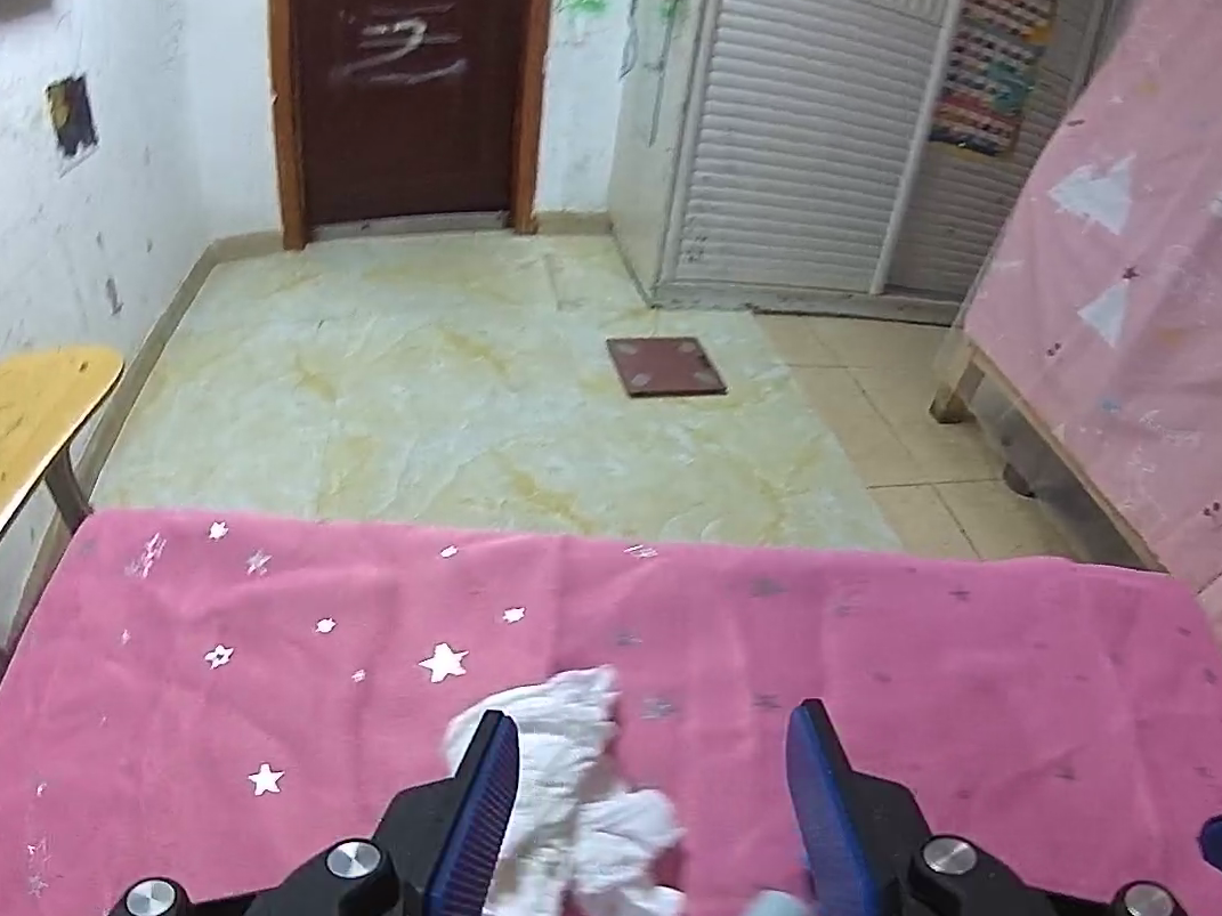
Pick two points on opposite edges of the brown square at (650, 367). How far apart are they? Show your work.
Physical size ≈ 26.8 cm
Endpoints: (614, 368), (715, 366)
Apparent size = sqrt((715 - 614)^2 + (368 - 366)^2) = 101 px
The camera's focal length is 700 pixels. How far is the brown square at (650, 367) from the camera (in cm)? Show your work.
Distance from the camera = focal length * physical size / apparent size = 700 * 26.8 / 101 = 185.7 cm
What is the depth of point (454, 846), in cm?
8.1
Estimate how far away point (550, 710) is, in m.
0.202
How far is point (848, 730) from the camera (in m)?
0.239
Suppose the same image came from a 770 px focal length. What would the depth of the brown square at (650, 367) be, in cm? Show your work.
Distance from the camera = focal length * physical size / apparent size = 770 * 26.8 / 101 = 204.3 cm
